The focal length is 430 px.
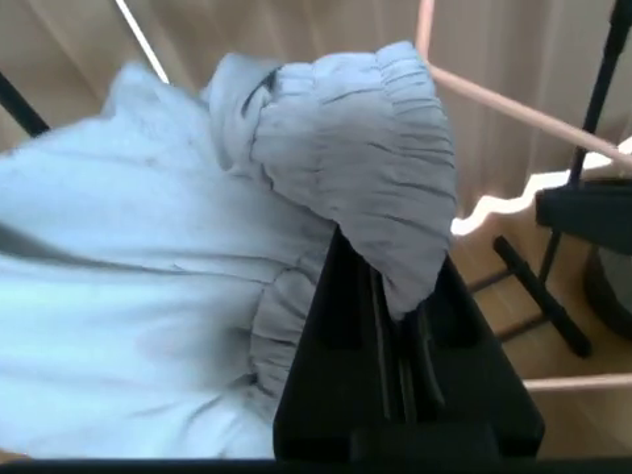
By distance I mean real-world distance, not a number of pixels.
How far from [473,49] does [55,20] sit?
2.492ft

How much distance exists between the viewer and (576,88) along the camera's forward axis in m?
1.094

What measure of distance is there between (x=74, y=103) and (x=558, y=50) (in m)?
1.035

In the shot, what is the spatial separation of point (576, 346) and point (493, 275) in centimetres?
28.0

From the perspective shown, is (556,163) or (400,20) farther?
(556,163)

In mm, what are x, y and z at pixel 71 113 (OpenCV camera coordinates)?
(-412, -209, 766)

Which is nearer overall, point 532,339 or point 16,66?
point 16,66

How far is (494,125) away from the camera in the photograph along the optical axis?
3.599 feet

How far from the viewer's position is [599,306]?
104.9cm

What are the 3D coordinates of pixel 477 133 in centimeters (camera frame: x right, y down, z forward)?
(41.7, -26.8, 109.1)

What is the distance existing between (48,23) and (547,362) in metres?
1.225

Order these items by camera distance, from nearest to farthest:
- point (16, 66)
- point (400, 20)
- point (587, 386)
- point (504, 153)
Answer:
point (16, 66)
point (400, 20)
point (587, 386)
point (504, 153)

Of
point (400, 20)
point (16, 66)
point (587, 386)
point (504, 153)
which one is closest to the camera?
point (16, 66)

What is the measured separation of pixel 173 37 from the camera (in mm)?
708

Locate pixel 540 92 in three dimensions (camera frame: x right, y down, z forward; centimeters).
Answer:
(57.5, -37.1, 106.6)

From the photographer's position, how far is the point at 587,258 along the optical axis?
113.3 cm

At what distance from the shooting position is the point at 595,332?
41.65 inches

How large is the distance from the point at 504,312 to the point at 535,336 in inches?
3.78

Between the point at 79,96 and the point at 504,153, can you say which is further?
the point at 504,153

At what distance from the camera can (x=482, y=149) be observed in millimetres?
1144

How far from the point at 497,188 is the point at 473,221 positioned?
0.405 feet

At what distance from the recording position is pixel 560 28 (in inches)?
36.95

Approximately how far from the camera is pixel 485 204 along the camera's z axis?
1.337m
